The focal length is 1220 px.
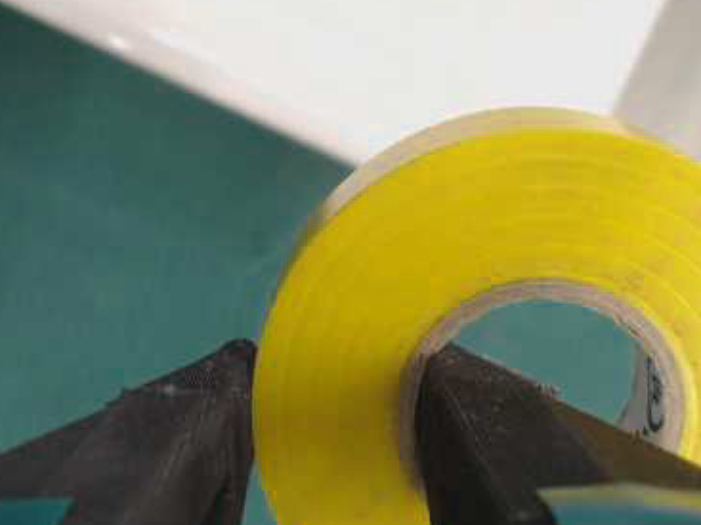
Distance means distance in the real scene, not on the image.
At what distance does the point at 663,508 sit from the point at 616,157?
0.163 feet

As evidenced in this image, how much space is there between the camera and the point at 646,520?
9.3 centimetres

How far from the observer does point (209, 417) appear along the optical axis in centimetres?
13.0

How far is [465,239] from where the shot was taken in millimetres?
139

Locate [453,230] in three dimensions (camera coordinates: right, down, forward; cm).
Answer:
(1.2, -0.4, 13.9)

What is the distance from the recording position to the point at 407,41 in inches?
12.91

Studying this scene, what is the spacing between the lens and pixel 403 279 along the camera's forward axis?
0.141 meters

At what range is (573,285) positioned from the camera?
0.460ft

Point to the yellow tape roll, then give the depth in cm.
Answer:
(549, 359), 33.9 cm

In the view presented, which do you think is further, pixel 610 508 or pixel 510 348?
pixel 510 348

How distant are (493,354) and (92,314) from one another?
0.112 meters

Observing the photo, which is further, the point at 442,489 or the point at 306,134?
the point at 306,134

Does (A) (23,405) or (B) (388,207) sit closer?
(B) (388,207)

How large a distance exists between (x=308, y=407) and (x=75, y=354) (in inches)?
7.97

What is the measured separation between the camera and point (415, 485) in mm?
148

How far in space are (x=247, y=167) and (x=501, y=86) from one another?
0.072 m

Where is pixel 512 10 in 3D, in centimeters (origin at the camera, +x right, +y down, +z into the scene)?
(4.3, -6.7, 32.8)

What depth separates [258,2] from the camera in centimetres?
32.5
